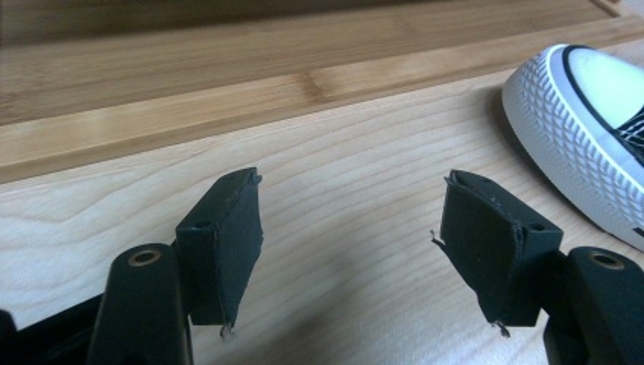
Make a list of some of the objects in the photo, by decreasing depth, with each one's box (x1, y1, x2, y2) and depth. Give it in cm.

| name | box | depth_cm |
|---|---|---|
| bamboo wooden tray | [0, 0, 644, 363] | 17.3 |
| white textured shoe | [503, 44, 644, 251] | 14.6 |

